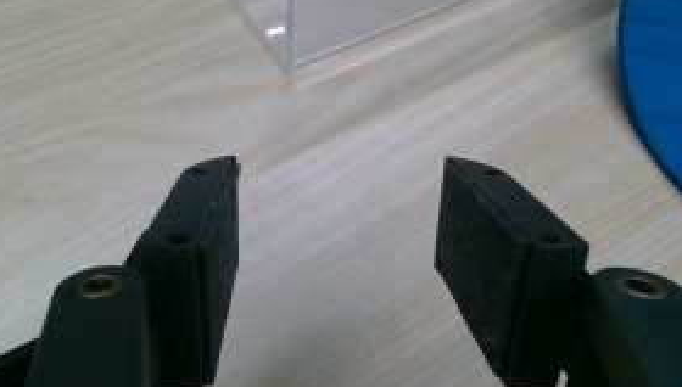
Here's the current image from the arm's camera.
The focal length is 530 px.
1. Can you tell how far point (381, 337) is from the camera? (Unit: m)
about 0.136 m
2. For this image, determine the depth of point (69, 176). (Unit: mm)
about 152 mm
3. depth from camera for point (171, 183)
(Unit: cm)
about 15.4 cm
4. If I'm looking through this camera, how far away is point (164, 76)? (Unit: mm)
about 177 mm
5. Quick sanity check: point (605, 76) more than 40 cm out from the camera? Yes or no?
no
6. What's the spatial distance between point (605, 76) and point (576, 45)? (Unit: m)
about 0.017 m
